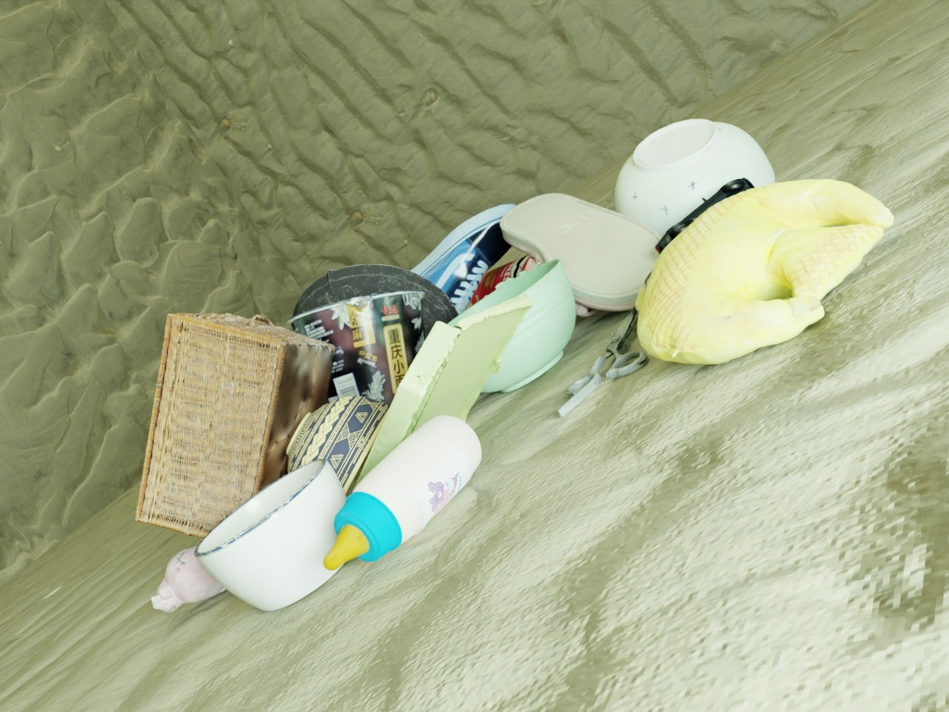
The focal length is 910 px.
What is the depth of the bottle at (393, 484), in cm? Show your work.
Opposite edges: (327, 569), (470, 426)
Real size ≈ 13.4 cm
Apparent size = √((470 − 327)² + (569 − 426)²) = 202 px
Distance = focal length × real size ÷ apparent size = 910 × 13.4 ÷ 202 = 60.4 cm
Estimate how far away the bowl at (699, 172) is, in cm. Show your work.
Opposite edges: (615, 210), (758, 143)
Real size ≈ 15.7 cm
Apparent size = √((758 − 615)² + (210 − 143)²) = 158 px
Distance = focal length × real size ÷ apparent size = 910 × 15.7 ÷ 158 = 90.4 cm
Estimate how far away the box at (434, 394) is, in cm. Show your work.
Opposite edges: (527, 298), (358, 477)
Real size ≈ 19.0 cm
Apparent size = √((527 − 358)² + (477 − 298)²) = 246 px
Distance = focal length × real size ÷ apparent size = 910 × 19.0 ÷ 246 = 70.3 cm
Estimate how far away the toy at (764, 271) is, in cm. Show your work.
Opposite edges: (642, 348), (868, 193)
Real size ≈ 17.3 cm
Apparent size = √((868 − 642)² + (348 − 193)²) = 274 px
Distance = focal length × real size ÷ apparent size = 910 × 17.3 ÷ 274 = 57.5 cm
